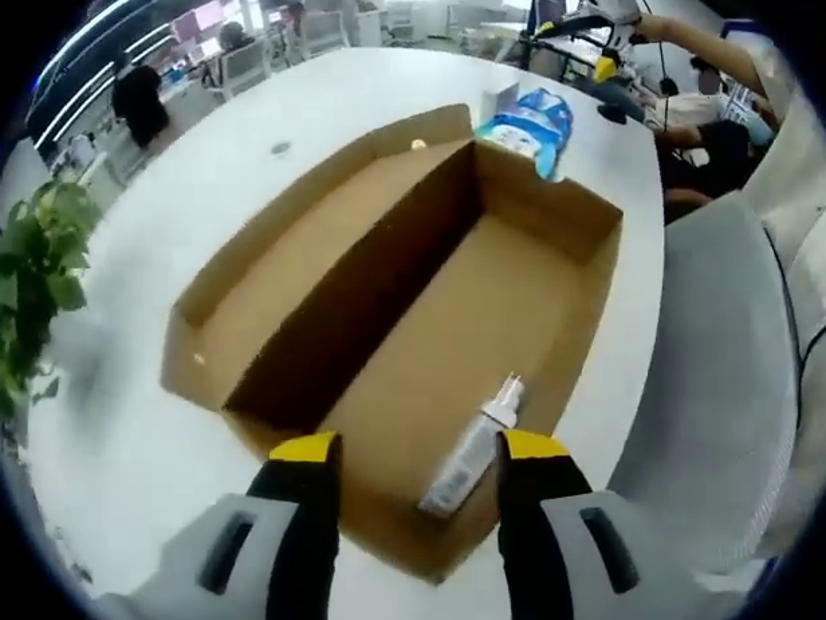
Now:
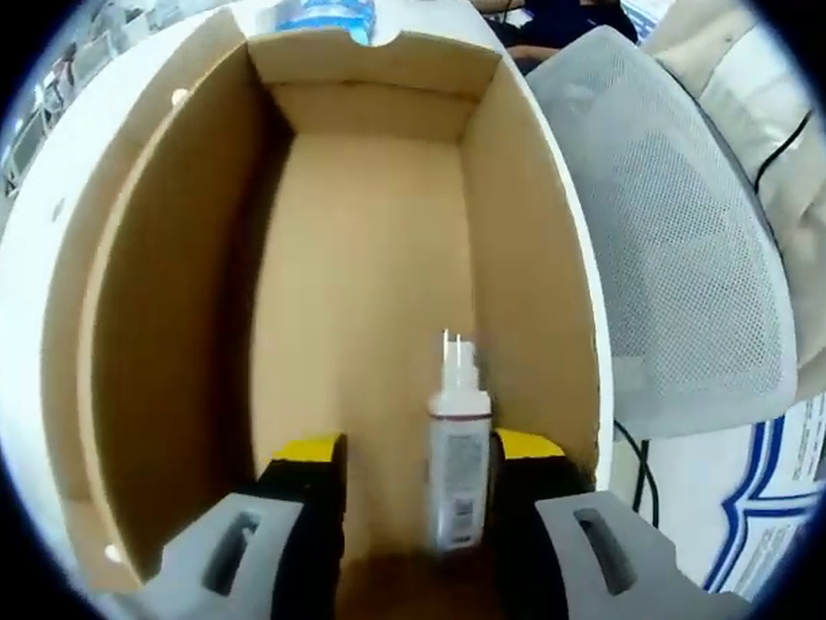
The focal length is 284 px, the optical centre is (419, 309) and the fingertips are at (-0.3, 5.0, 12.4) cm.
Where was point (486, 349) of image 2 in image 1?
[531, 391]
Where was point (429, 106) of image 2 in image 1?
[571, 233]
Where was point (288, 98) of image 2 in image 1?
[488, 188]
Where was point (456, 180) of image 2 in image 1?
[569, 290]
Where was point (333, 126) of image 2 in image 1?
[509, 218]
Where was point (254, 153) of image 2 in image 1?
[448, 221]
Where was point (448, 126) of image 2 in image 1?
[579, 251]
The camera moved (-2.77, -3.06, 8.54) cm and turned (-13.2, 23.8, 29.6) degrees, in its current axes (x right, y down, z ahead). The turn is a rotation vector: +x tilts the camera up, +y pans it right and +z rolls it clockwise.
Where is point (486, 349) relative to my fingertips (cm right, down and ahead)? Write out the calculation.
Same point in image 1: (531, 391)
Lens distortion: too large to triangulate
Depth ≈ 14.6 cm
Right of the camera = (x - centre x) · depth / focal length = (486 - 419) · 14.6 / 284 = 3.4 cm
Down from the camera = (y - centre y) · depth / focal length = (349 - 309) · 14.6 / 284 = 2.1 cm
From the fingertips = (right, down, depth) - fingertips = (3.4, 2.1, 14.6) - (-0.3, 5.0, 12.4) = (3.7, -2.9, 2.2) cm
Between the fingers? no
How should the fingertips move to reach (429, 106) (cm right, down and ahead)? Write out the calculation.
Same point in image 1: (571, 233)
Lens distortion: too large to triangulate
Depth ≈ 15.5 cm
Right of the camera ≈ 0.7 cm
Down from the camera ≈ -13.5 cm
From the fingertips = (right, down, depth) - fingertips = (0.7, -13.5, 15.5) - (-0.3, 5.0, 12.4) = (1.0, -18.5, 3.1) cm
Between the fingers? no
